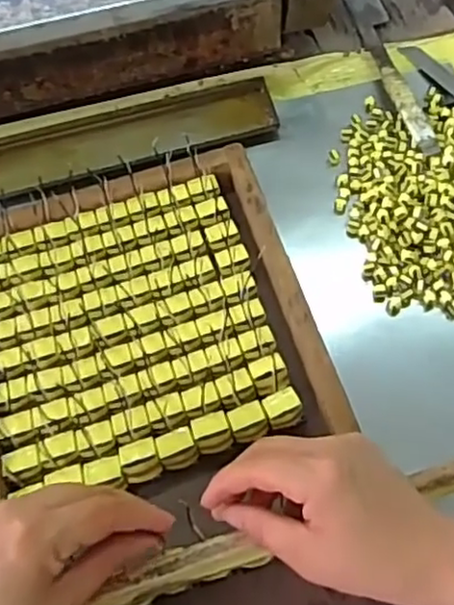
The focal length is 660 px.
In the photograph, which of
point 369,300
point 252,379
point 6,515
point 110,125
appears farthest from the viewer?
point 110,125

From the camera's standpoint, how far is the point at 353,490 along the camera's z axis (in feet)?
1.064

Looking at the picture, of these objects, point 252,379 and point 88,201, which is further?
point 88,201

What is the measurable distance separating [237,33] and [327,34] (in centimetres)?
11.0

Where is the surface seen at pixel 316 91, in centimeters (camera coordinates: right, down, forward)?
(8.1, -18.9, 57.2)

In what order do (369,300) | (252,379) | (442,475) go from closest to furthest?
1. (442,475)
2. (252,379)
3. (369,300)

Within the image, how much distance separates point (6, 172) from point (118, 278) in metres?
0.153

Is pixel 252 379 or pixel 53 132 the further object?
pixel 53 132

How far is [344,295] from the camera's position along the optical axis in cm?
50.1

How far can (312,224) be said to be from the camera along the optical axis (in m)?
0.528

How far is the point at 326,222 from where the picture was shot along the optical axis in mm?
528

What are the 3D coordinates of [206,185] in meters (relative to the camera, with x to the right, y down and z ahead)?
(-0.015, -0.093, 0.514)

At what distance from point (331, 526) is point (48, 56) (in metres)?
0.390

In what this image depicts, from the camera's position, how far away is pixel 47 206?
50.1cm

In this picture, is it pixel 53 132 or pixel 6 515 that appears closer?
pixel 6 515

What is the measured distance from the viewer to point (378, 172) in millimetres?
521

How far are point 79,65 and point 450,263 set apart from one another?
0.327m

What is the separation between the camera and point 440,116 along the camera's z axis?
1.753 ft

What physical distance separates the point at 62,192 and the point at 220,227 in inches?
4.63

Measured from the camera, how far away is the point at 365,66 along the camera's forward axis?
0.572 metres

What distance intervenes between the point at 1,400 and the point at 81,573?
0.147 meters

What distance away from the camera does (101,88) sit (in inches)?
21.54

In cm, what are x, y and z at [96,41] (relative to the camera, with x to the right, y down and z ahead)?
(-9.9, -20.1, 49.9)
